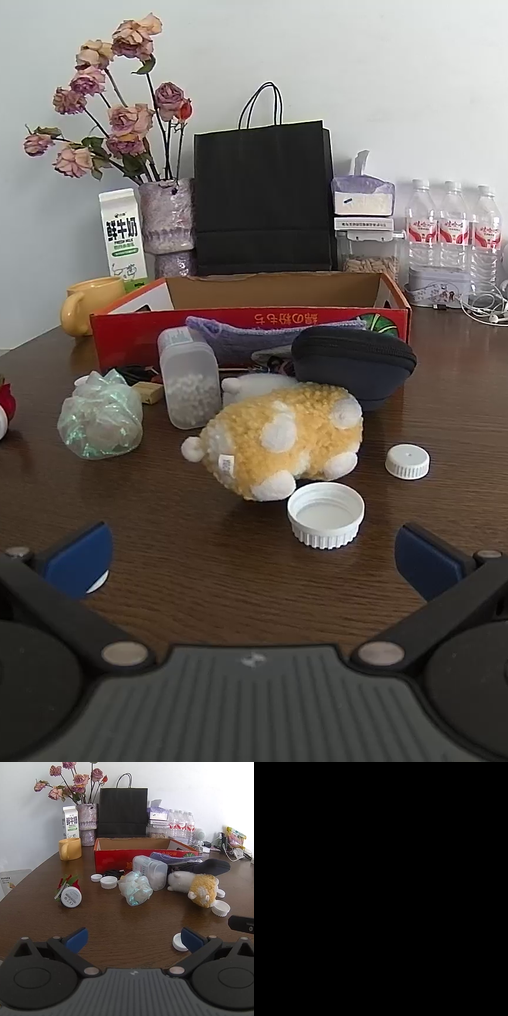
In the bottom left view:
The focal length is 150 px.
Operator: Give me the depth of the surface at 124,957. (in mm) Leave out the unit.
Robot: 178
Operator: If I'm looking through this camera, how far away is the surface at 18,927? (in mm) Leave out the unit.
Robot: 210
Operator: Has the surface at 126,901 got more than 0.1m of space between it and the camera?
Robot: yes
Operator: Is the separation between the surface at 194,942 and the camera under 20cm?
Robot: yes
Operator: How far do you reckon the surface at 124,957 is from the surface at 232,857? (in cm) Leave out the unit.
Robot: 90.2
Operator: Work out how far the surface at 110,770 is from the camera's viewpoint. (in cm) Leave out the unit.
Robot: 64.3
